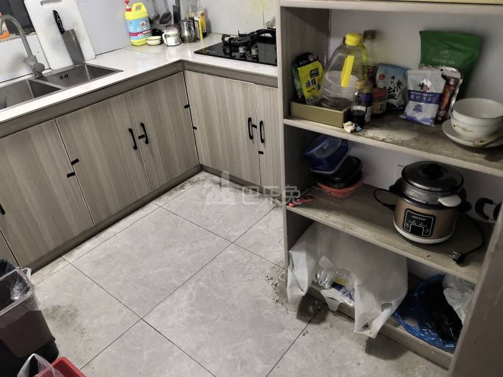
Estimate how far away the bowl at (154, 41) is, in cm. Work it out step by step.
Opposite edges: (146, 41), (162, 40)
Actual span ≈ 11.0 cm
Span in the image = √((162 - 146)² + (41 - 40)²) = 16 px
Focal length ≈ 390 px
Distance from the camera = focal length · actual span / span in the image = 390 · 11.0 / 16 = 268.1 cm
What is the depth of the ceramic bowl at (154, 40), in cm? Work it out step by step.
Opposite edges: (146, 41), (162, 40)
Actual span ≈ 11.0 cm
Span in the image = √((162 - 146)² + (41 - 40)²) = 16 px
Distance from the camera = focal length · actual span / span in the image = 390 · 11.0 / 16 = 268.1 cm
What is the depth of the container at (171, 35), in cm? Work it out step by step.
Opposite edges: (171, 25), (171, 46)
Actual span ≈ 14.2 cm
Span in the image = 46 - 25 = 21 px
Distance from the camera = focal length · actual span / span in the image = 390 · 14.2 / 21 = 263.7 cm
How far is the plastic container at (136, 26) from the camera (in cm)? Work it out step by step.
Opposite edges: (133, 3), (143, 45)
Actual span ≈ 29.5 cm
Span in the image = √((143 - 133)² + (45 - 3)²) = 43 px
Distance from the camera = focal length · actual span / span in the image = 390 · 29.5 / 43 = 267.6 cm
